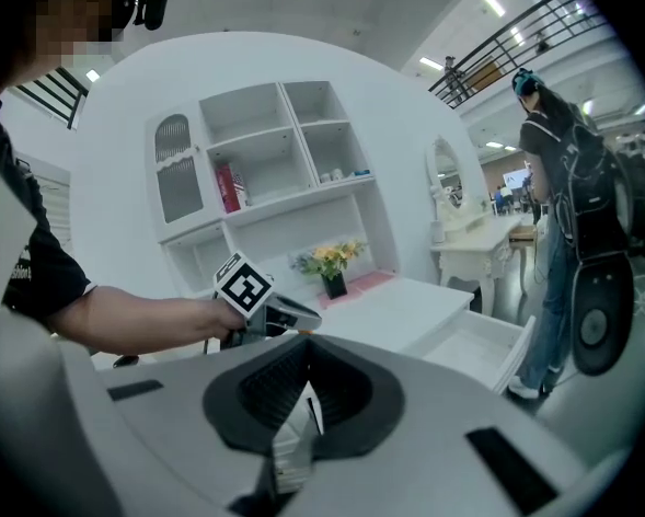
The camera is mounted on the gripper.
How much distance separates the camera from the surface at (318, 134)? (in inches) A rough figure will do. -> 28
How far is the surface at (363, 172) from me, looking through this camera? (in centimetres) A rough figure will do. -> 71
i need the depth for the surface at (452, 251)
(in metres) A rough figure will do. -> 0.98
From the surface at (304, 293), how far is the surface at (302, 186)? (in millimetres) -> 576
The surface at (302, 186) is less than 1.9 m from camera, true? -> Yes
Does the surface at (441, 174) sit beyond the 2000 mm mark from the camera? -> No
